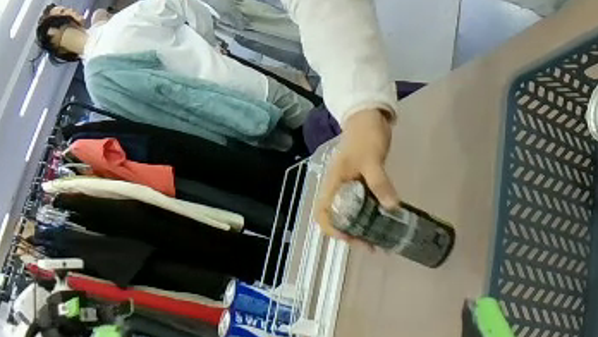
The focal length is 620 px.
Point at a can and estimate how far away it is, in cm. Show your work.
Position in the image: (402, 231)
Endpoints: (381, 247), (401, 205)
Size in pixels = √((401 - 381)² + (247 - 205)²) = 47 px
Actual size ≈ 5.2 cm
Distance = focal length · actual size / size in pixels = 620 · 5.2 / 47 = 68.6 cm
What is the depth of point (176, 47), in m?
2.07
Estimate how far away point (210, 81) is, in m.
2.08
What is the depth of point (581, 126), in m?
0.57
